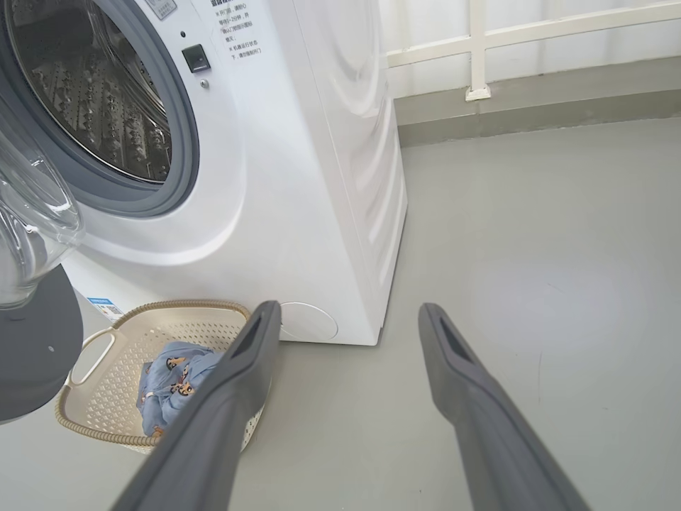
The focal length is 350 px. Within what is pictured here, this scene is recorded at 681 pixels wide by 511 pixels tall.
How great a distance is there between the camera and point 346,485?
41.7cm

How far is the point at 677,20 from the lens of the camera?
0.860 m

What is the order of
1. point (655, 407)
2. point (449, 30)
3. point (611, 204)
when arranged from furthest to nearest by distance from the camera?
1. point (449, 30)
2. point (611, 204)
3. point (655, 407)

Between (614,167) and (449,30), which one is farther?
(449,30)

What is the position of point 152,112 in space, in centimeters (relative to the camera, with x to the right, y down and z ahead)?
(-32.4, -24.6, 59.7)

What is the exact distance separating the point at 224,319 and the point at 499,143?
0.834m

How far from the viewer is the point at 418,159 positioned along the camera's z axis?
3.245 ft

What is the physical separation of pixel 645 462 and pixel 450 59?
1.023 m

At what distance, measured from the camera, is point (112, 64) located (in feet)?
1.888

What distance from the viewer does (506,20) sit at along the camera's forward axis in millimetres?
915

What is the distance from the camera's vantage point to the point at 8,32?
40.5 cm

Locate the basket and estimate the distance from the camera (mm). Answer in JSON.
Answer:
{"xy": [98, 355], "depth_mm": 545}

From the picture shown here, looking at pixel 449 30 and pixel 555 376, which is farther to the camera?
pixel 449 30

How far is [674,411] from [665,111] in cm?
80.1

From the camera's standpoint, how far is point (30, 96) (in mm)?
455

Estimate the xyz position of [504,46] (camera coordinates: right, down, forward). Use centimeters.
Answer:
(47.9, -60.9, 100.9)

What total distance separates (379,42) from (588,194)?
0.510m

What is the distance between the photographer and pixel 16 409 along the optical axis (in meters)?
0.272

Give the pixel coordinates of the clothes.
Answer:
(176,377)
